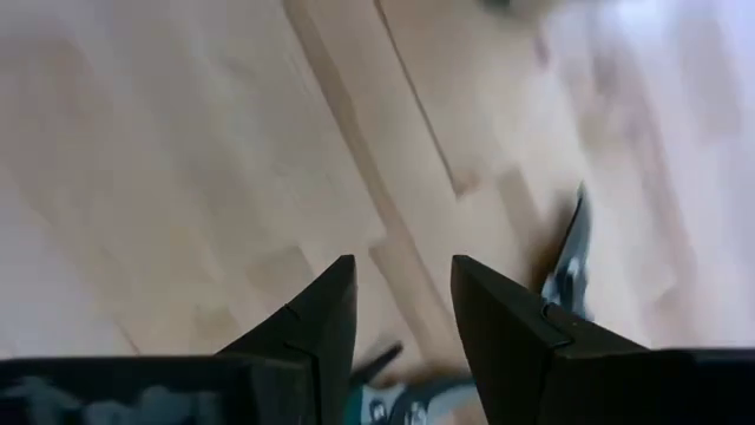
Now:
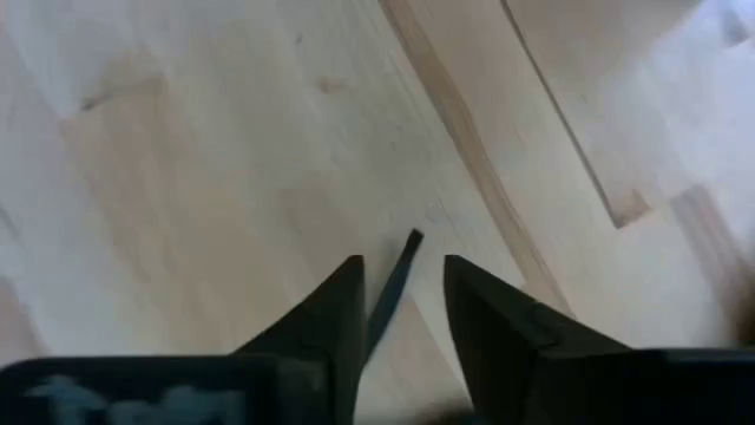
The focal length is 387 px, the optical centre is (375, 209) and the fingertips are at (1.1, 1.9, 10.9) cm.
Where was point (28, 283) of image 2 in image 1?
out of view
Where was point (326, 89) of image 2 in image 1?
[231, 70]
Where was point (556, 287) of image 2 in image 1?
[412, 243]
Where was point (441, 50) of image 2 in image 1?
[330, 46]
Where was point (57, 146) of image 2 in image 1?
out of view
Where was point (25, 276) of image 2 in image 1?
out of view
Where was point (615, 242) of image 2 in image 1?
[455, 208]
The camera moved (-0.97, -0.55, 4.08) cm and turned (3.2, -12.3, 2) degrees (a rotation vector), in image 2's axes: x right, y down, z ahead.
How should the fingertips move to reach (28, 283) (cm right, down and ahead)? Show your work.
Match in image 1: out of view, so can't triangulate
Depth by eye: about 14.7 cm
Right of the camera: about -13.4 cm
Down from the camera: about 2.9 cm
Offset = (right, down, depth) - fingertips = (-13.4, 2.9, 14.7) - (1.1, 1.9, 10.9) = (-14.5, 1.0, 3.8) cm
Between the fingers? no
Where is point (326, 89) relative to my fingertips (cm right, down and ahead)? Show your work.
Match in image 1: (231, 70)
Lens distortion: small
Corrected for the turn = (231, 70) rotated by (-3.2, 12.3, -2) degrees = (318, 104)
Parallax in y = 104 - 89 = 15 px
Pixels from centre = 104 - 209 = -105 px
Depth = (focal length * move down - pixels from centre * move ahead) / parallax = (387 * (-0.55) - (-105) * 4.08) / 15 = (-212.85 - (-428.4)) / 15 = 215.55 / 15 = 14.4 cm
Right of the camera = (x - centre x) * depth / focal length = (326 - 375) * 14.4 / 387 = -1.8 cm
Down from the camera = (y - centre y) * depth / focal length = (89 - 209) * 14.4 / 387 = -4.5 cm
Offset = (right, down, depth) - fingertips = (-1.8, -4.5, 14.4) - (1.1, 1.9, 10.9) = (-2.9, -6.4, 3.5) cm
Between the fingers? no
